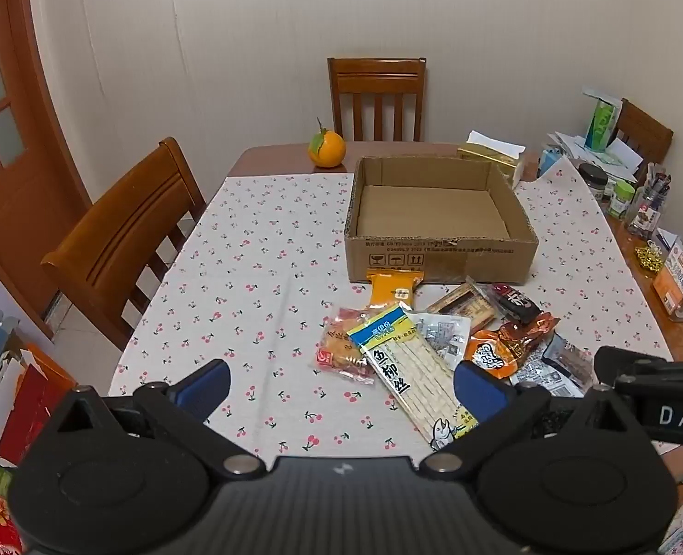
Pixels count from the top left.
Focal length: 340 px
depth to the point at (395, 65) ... 1.144 meters
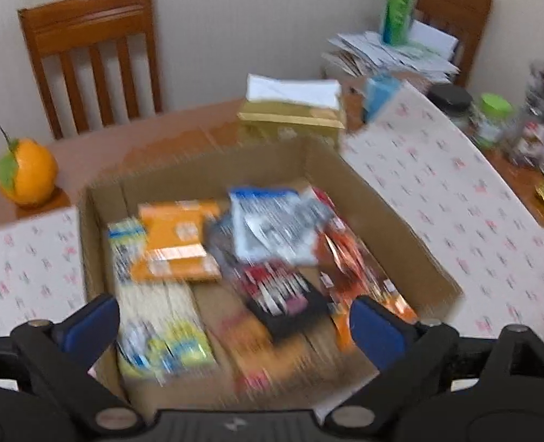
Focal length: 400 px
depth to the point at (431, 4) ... 1.264 meters
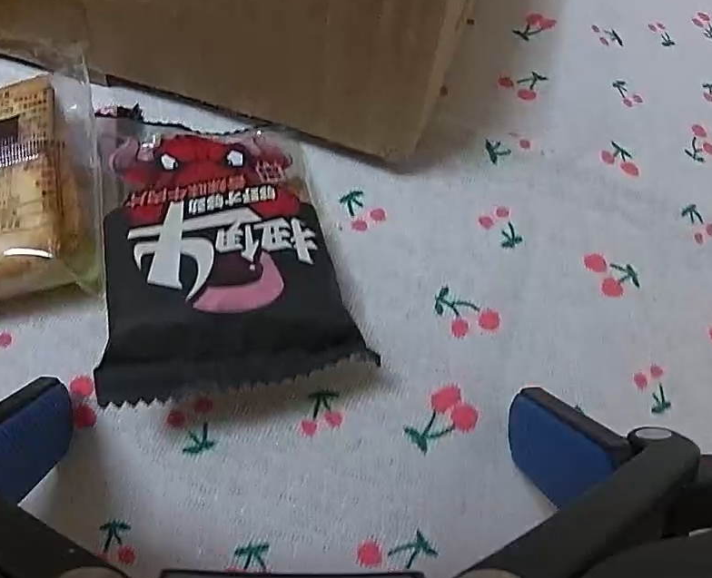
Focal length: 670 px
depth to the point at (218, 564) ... 0.135 meters
